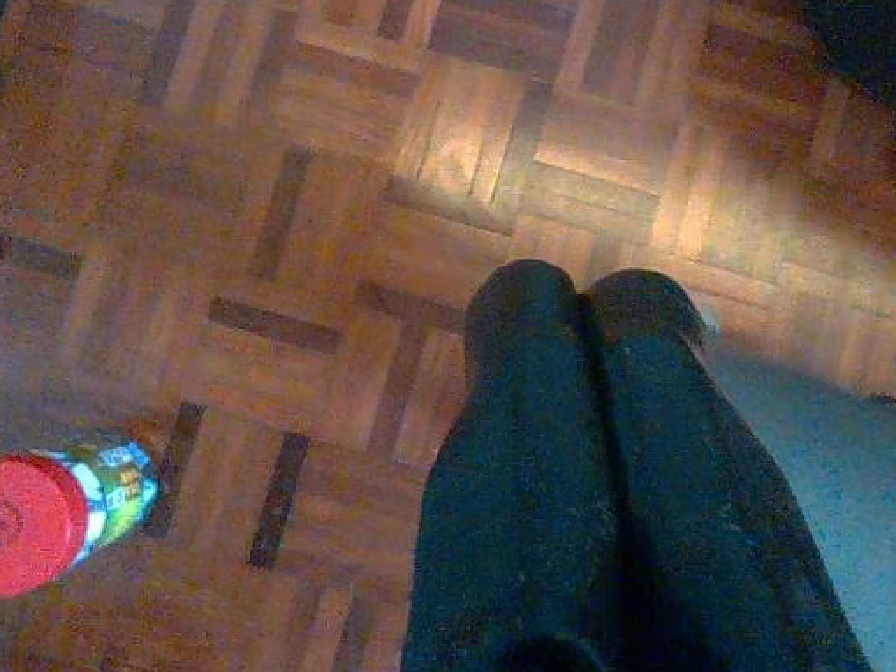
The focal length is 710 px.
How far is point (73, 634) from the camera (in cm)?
62.2
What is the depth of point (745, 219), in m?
0.647
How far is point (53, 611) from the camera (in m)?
0.622
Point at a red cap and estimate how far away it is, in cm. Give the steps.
Location: (36, 516)
Edges: (22, 454), (22, 591)
Size in pixels = 591 − 454 = 137 px
True size ≈ 9.6 cm
Distance from the camera = focal length × true size / size in pixels = 710 × 9.6 / 137 = 49.8 cm
